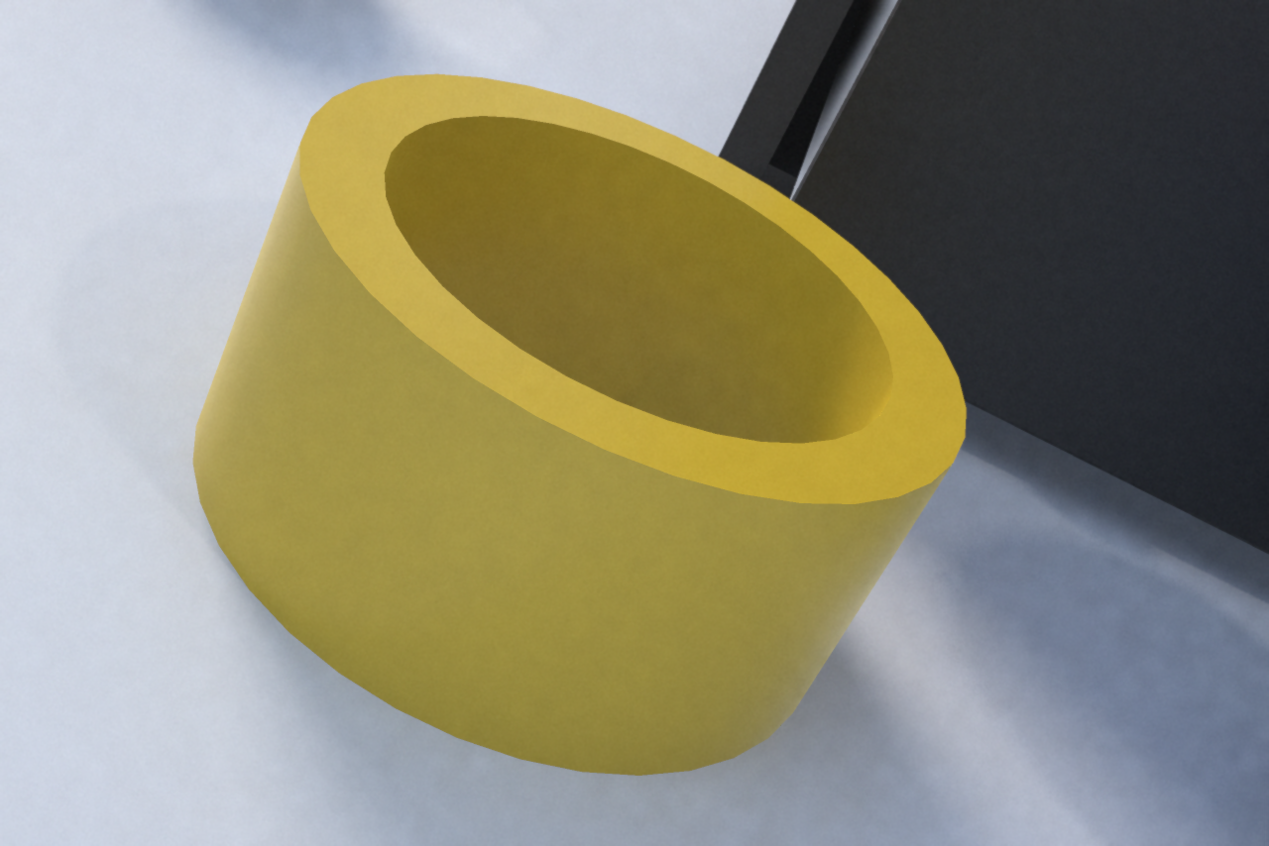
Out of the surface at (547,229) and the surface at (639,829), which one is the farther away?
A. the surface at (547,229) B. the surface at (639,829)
A. the surface at (547,229)

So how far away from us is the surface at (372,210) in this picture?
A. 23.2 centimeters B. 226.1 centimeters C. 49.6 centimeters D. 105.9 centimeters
A. 23.2 centimeters

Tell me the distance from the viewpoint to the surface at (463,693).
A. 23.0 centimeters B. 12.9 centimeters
A. 23.0 centimeters

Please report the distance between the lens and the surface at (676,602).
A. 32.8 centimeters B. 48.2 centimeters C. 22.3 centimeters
C. 22.3 centimeters

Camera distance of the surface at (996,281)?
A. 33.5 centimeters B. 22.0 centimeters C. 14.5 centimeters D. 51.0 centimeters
A. 33.5 centimeters

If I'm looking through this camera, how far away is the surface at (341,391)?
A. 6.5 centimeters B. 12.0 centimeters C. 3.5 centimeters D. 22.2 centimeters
D. 22.2 centimeters

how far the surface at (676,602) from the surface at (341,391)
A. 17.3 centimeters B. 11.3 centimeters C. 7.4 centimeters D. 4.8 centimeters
D. 4.8 centimeters

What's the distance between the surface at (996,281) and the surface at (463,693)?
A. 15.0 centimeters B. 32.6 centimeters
A. 15.0 centimeters

